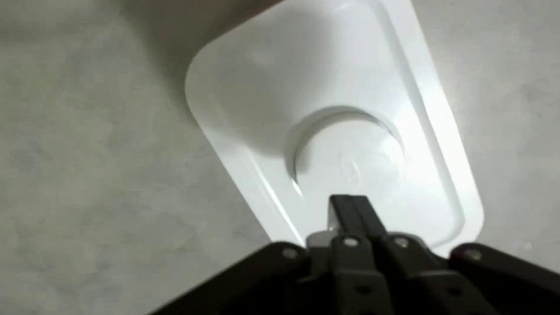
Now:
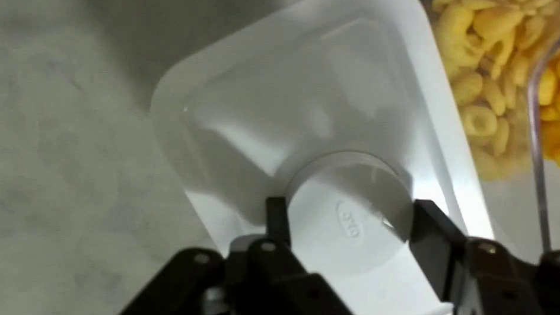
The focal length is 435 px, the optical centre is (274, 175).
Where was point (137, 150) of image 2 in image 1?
[24, 193]
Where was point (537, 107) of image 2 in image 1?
hidden
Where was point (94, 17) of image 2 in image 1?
out of view
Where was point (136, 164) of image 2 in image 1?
[26, 206]
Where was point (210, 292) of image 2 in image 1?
on the gripper
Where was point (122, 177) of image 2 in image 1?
[17, 219]
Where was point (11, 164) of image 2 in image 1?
out of view
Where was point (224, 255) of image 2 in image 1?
on the gripper
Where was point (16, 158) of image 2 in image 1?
out of view
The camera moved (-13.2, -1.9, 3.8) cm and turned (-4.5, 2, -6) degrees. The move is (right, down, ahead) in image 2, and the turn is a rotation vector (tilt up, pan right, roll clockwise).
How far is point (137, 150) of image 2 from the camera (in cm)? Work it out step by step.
In image 1: (24, 193)
Lens distortion: small
Corrected for the turn = (24, 193) rotated by (4.5, -2, 6) degrees = (4, 131)
Disparity in x = 4 − 137 = -133 px
Pixels from centre = 4 − 274 = -270 px
Depth = (focal length × move right − pixels from centre × move ahead) ÷ disparity = (435 × (-13.2) − (-270) × 3.8) ÷ (-133) = (-5742 − (-1026)) ÷ (-133) = -4716 ÷ (-133) = 35.5 cm
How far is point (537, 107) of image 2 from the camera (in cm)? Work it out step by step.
In image 1: hidden, so can't triangulate
Depth ≈ 29.5 cm
